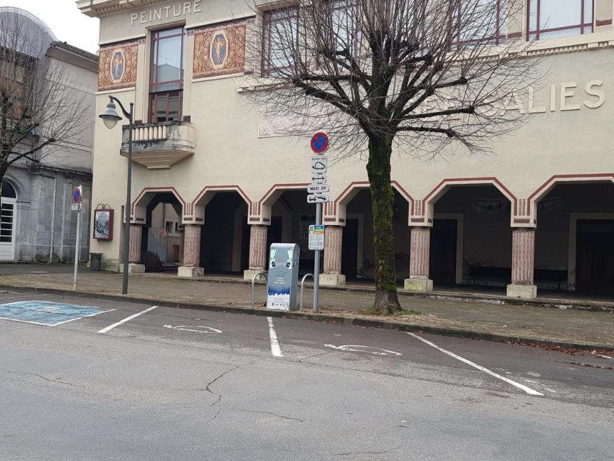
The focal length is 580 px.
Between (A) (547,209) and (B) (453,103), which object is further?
(A) (547,209)

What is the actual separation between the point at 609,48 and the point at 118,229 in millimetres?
19152

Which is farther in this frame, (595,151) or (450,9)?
(595,151)

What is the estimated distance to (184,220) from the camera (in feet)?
75.9

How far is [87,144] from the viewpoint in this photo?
99.8 feet

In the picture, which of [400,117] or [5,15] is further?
[5,15]

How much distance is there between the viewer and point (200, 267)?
23.7 meters

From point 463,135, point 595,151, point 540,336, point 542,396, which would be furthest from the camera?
point 595,151

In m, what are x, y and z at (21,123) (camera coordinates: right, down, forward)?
(-9.47, -3.56, 19.51)

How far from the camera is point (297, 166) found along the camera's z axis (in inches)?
808

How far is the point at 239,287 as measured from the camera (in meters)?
19.7

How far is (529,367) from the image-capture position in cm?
805

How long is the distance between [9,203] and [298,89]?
64.1 ft

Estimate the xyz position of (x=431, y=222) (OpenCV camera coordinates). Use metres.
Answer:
(4.00, -0.27, 18.70)

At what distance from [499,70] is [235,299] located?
954 cm

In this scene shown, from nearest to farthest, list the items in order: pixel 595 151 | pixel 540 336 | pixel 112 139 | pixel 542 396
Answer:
pixel 542 396
pixel 540 336
pixel 595 151
pixel 112 139

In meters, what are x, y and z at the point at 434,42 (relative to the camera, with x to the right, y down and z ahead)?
(2.44, -3.58, 11.19)

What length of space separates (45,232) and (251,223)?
1255 cm

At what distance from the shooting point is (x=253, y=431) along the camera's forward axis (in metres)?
4.69

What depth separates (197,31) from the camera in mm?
22839

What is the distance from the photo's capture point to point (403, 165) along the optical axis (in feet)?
61.7

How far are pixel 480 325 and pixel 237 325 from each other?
4.77 metres

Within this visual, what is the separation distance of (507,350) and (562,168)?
8954mm
